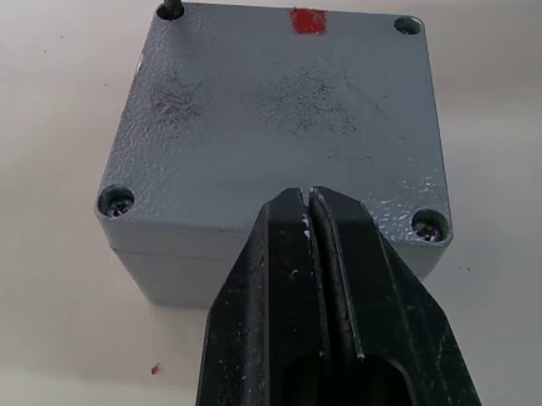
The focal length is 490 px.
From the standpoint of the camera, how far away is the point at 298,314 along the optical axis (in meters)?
0.062

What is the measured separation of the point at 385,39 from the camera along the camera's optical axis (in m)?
0.121

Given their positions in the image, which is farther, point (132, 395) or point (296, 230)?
point (132, 395)

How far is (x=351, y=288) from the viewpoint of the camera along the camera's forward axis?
6.5cm

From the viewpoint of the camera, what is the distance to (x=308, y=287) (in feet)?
0.216

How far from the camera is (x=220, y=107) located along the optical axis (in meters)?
0.108

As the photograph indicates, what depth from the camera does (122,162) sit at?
0.328 ft

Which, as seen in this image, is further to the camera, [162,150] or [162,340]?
[162,340]

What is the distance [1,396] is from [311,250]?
9.4 centimetres

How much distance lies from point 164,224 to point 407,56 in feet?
0.234

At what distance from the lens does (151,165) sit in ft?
0.327

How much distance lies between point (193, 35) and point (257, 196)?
0.049m

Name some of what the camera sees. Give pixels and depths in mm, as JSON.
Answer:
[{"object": "box", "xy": [271, 154], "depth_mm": 102}, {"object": "lid", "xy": [276, 111], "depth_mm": 108}]

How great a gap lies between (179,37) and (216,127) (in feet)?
0.098

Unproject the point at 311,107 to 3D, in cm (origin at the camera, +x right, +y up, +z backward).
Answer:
(0.9, 2.1, -10.9)

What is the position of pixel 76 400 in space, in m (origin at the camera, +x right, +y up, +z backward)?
(-0.048, -0.048, -0.122)

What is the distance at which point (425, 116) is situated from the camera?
0.109 m
